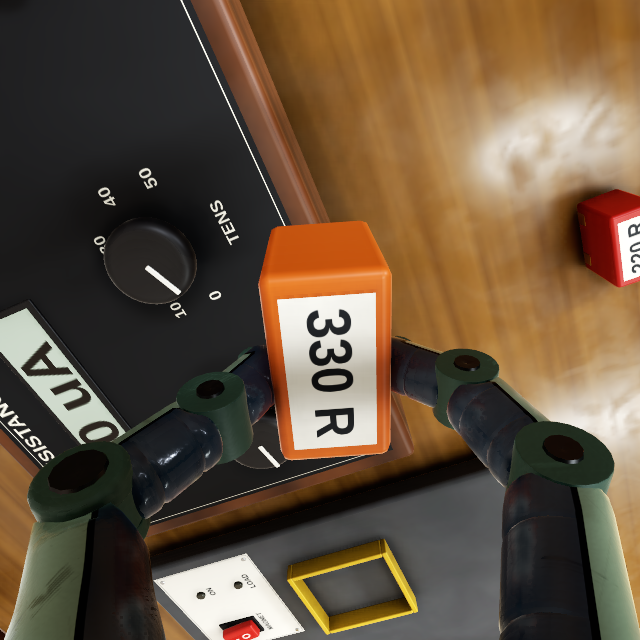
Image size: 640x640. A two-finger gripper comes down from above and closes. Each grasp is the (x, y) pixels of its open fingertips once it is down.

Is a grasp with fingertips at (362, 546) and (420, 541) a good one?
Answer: No

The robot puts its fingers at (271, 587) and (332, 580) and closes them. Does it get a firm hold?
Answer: Yes

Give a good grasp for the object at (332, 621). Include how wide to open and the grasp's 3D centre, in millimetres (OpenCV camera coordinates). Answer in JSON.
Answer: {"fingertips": [[366, 566], [422, 560]], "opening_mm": 42, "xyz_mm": [56, 183, 337]}

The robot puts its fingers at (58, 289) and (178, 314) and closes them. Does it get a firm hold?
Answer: No

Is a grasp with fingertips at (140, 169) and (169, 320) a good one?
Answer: Yes

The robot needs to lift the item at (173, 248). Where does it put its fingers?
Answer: [[100, 198], [216, 298]]

